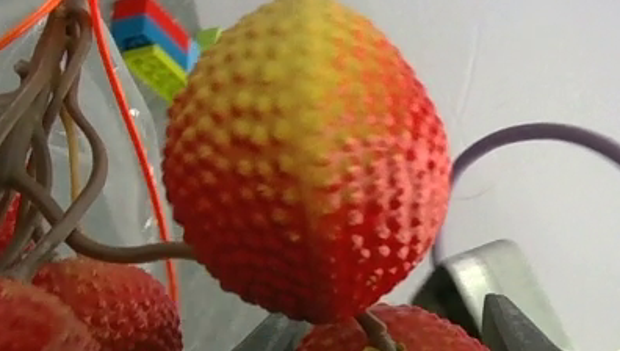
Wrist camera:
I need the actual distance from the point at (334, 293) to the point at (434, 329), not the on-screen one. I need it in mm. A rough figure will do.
30 mm
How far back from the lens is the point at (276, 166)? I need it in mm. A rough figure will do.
79 mm
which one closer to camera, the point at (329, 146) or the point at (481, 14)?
the point at (329, 146)
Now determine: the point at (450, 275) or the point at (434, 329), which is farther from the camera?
the point at (450, 275)
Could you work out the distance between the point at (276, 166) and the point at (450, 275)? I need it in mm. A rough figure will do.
112 mm
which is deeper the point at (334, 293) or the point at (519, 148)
the point at (519, 148)
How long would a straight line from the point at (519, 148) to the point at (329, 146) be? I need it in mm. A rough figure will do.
637 mm
